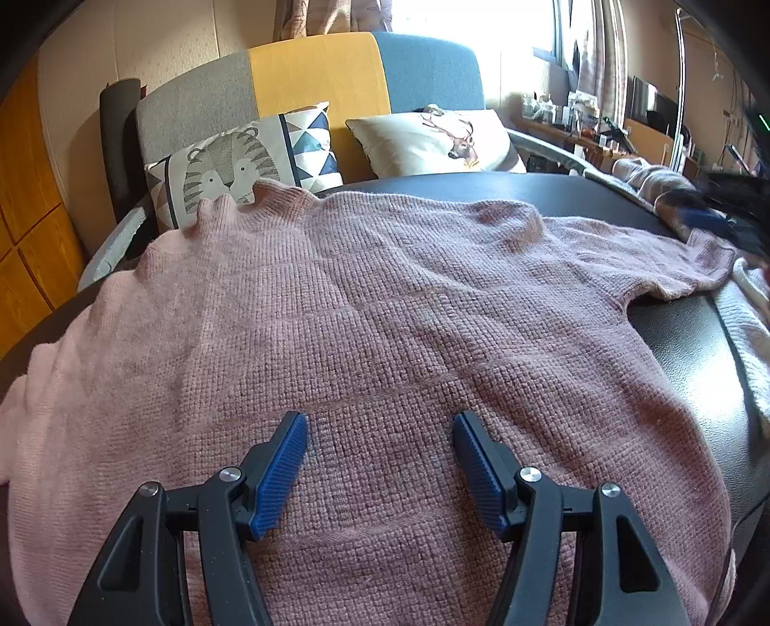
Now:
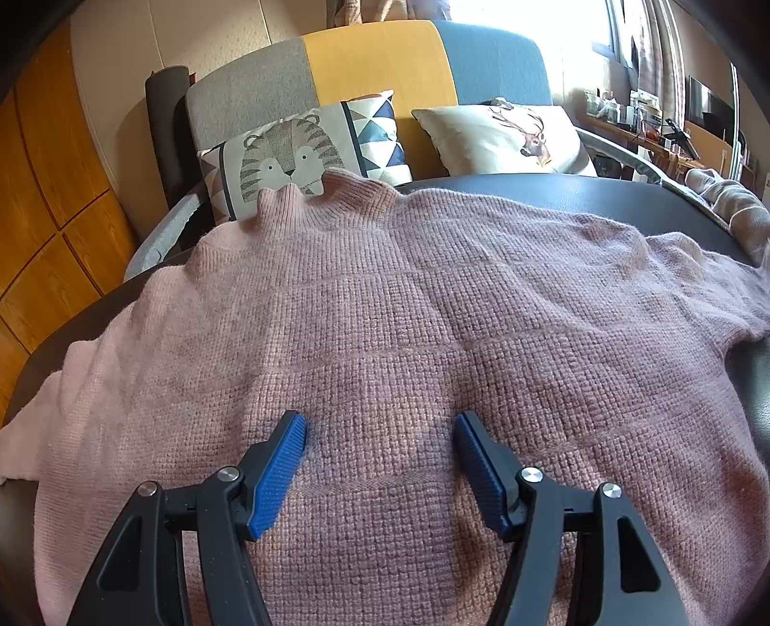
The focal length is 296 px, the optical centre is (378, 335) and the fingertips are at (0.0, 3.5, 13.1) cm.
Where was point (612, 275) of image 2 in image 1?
[500, 250]
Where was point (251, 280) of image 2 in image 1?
[190, 276]
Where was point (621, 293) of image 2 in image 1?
[506, 264]
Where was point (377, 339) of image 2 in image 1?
[286, 310]
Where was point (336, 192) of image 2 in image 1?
[263, 200]
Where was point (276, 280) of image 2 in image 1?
[211, 273]
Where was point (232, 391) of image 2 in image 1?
[175, 361]
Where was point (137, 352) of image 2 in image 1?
[95, 345]
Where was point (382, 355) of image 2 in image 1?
[289, 320]
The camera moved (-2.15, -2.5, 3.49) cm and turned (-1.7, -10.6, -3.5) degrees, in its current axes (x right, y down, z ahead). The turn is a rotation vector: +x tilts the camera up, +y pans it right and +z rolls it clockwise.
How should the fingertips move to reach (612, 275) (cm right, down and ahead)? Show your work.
Same point in image 1: (500, 250)
Lens distortion: too large to triangulate
Depth by eye ≈ 14.8 cm
Right of the camera ≈ 15.6 cm
Down from the camera ≈ -4.0 cm
From the fingertips = (right, down, depth) - fingertips = (15.6, -4.0, 14.8) - (0.0, 3.5, 13.1) = (15.6, -7.5, 1.7) cm
Would closing now pinch that exact spot? no
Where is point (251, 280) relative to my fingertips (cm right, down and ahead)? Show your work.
Same point in image 1: (190, 276)
Lens distortion: too large to triangulate
Depth by eye ≈ 19.7 cm
Right of the camera ≈ -9.2 cm
Down from the camera ≈ -3.9 cm
From the fingertips = (right, down, depth) - fingertips = (-9.2, -3.9, 19.7) - (0.0, 3.5, 13.1) = (-9.2, -7.4, 6.6) cm
Would closing now pinch that exact spot? no
